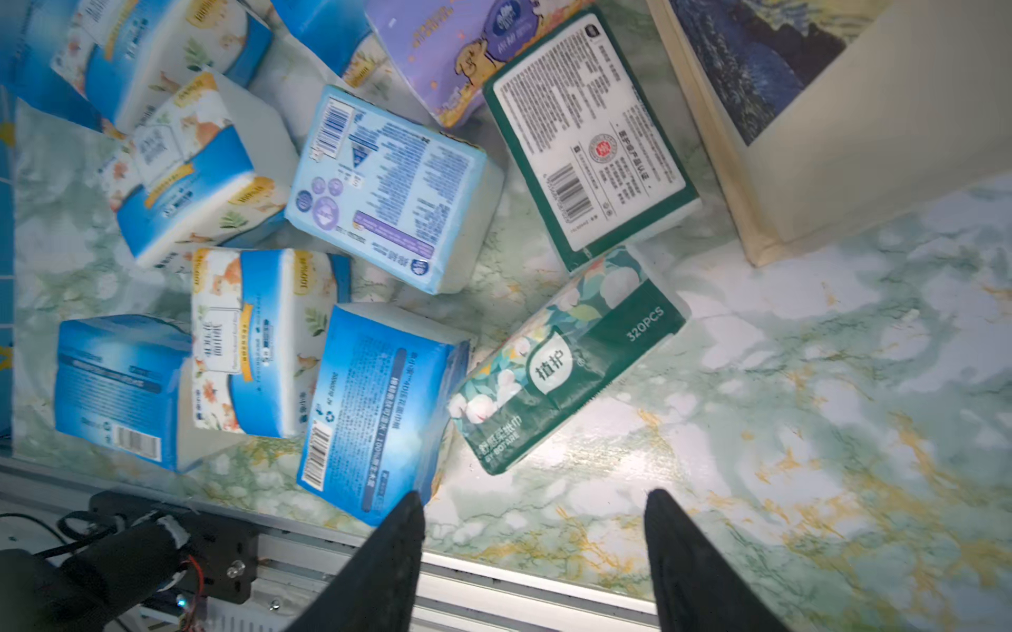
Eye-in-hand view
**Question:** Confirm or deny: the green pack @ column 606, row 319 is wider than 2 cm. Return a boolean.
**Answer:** True

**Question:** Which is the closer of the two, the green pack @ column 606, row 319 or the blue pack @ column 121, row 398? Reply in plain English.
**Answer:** Of the two, the green pack @ column 606, row 319 and the blue pack @ column 121, row 398, the one nearest the camera is the green pack.

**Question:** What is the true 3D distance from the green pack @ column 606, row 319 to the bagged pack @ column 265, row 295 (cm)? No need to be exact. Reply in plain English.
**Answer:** The real-world distance between the green pack @ column 606, row 319 and the bagged pack @ column 265, row 295 is approximately 24 cm.

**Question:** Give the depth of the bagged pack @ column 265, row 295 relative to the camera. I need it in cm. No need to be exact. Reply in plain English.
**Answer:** The bagged pack @ column 265, row 295 has a depth from the camera of 26 cm.

